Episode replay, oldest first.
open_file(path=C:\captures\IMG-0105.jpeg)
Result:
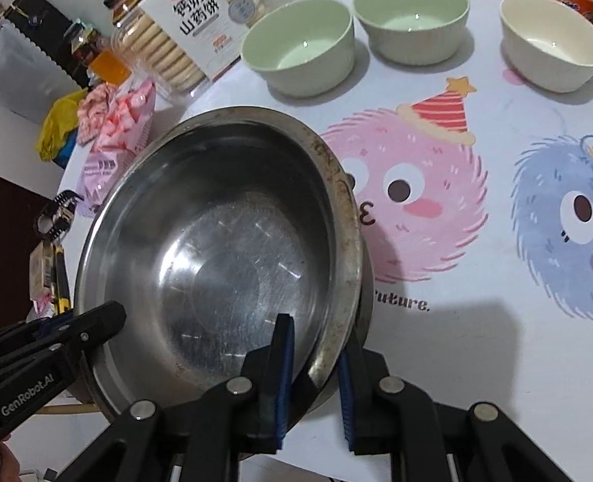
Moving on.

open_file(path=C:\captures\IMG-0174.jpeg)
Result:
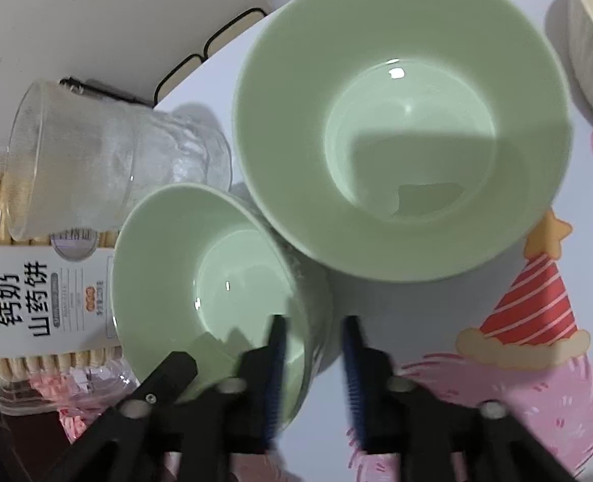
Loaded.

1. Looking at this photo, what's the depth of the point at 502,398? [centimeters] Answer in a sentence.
The point at 502,398 lies at roughly 12.1 centimetres from the camera.
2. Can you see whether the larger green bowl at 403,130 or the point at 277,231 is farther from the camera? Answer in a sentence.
Of the two, the larger green bowl at 403,130 and the point at 277,231, the farther is the larger green bowl at 403,130.
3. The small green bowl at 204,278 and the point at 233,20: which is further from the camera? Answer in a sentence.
Of the two, the small green bowl at 204,278 and the point at 233,20, the farther is the point at 233,20.
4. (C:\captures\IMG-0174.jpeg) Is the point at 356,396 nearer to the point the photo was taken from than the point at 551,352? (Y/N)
Y
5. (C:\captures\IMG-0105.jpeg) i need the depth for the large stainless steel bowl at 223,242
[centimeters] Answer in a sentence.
The large stainless steel bowl at 223,242 appears at a camera distance of 19.0 centimetres.
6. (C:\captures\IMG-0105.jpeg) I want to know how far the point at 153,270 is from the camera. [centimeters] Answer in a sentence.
The point at 153,270 appears at a camera distance of 20.0 centimetres.
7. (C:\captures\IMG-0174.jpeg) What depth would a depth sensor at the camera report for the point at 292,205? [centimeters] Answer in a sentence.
In camera coordinates, the point at 292,205 has a depth of 11.3 centimetres.
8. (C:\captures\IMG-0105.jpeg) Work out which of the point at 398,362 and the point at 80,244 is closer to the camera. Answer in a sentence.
Between the point at 398,362 and the point at 80,244, the one more in the foreground is the point at 398,362.
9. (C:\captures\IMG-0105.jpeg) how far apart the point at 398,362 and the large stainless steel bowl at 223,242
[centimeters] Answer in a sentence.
The 3D distance between the point at 398,362 and the large stainless steel bowl at 223,242 comes to 14.7 centimetres.
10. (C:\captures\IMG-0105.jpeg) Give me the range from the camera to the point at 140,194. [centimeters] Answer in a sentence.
The point at 140,194 appears at a camera distance of 18.9 centimetres.
